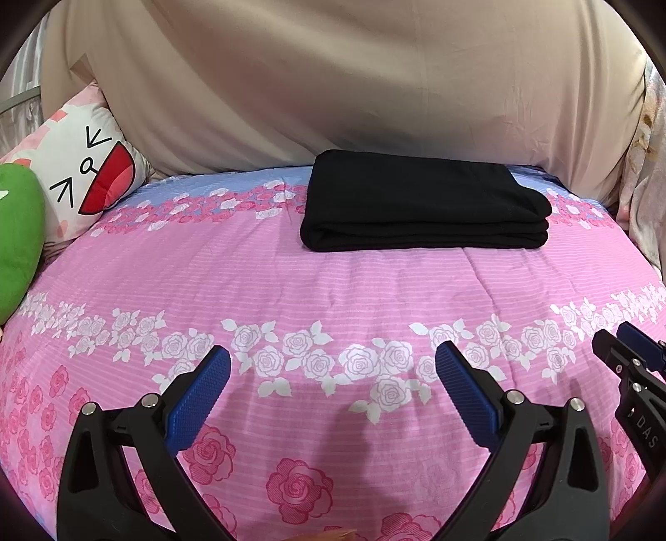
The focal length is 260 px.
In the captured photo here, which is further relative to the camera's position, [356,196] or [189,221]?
[189,221]

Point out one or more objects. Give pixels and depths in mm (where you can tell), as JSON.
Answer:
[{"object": "cartoon-face pillow", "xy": [83, 174]}, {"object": "pink rose-print bed cover", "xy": [291, 283], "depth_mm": 229}, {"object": "green plush", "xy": [16, 237]}, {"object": "beige sheet", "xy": [333, 83], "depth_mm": 316}, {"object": "black pants", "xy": [421, 204], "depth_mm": 253}]

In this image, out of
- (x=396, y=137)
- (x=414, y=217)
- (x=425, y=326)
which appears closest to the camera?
(x=425, y=326)

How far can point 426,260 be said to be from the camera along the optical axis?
25.0 cm

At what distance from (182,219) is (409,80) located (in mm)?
417

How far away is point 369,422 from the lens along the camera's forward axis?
13.2 cm

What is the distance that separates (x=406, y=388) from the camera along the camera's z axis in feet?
0.488

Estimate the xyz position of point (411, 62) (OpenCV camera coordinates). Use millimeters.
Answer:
(121, -314, 277)

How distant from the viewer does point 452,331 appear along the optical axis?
181mm

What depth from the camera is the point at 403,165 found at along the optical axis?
0.343m

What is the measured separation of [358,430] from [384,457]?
23 mm

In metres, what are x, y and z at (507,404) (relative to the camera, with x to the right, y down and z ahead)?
(0.058, 0.044, 0.060)

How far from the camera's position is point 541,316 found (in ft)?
0.580

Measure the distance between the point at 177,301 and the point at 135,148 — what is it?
53.4cm

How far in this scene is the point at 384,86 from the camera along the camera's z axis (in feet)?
1.026

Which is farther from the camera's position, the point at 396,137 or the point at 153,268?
the point at 396,137

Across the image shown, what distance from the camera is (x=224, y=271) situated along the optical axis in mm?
244

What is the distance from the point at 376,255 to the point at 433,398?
6.10 inches
